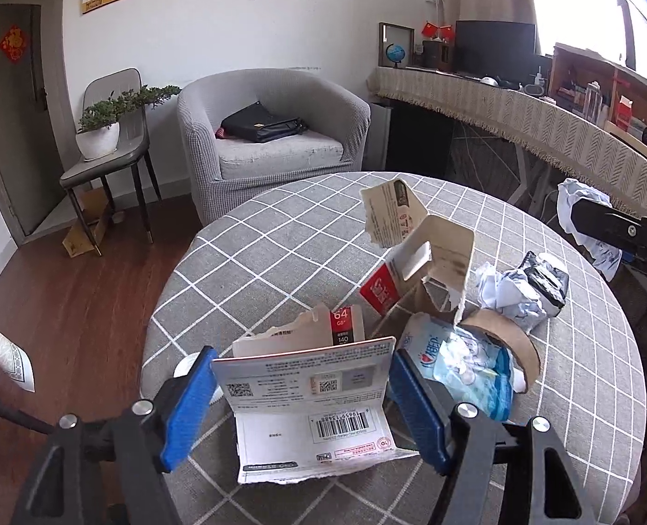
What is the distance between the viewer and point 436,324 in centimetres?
15.4

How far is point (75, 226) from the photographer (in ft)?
3.57

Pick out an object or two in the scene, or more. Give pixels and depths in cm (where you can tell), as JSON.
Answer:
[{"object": "white cap", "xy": [183, 366]}, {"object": "torn card", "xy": [306, 387], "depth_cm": 11.1}, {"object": "counter", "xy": [287, 267], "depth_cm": 22.3}]

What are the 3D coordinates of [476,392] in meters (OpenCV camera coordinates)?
(0.081, 0.065, 0.121)

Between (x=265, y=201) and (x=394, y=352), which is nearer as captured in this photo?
(x=394, y=352)

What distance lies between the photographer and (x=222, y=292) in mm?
198

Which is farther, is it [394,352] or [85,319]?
[85,319]

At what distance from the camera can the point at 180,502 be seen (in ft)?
0.28

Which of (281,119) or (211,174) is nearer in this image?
(211,174)

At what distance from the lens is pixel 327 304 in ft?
0.64

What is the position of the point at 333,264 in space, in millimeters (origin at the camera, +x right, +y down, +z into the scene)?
(8, 2, 228)

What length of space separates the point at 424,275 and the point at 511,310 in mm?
66

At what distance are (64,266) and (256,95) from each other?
1297 mm

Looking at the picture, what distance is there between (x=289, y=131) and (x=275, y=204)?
939 millimetres

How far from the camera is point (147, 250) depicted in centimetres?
107.4

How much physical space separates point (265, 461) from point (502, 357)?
0.459 feet

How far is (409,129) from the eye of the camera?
4.591ft

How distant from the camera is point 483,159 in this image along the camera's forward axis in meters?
1.34
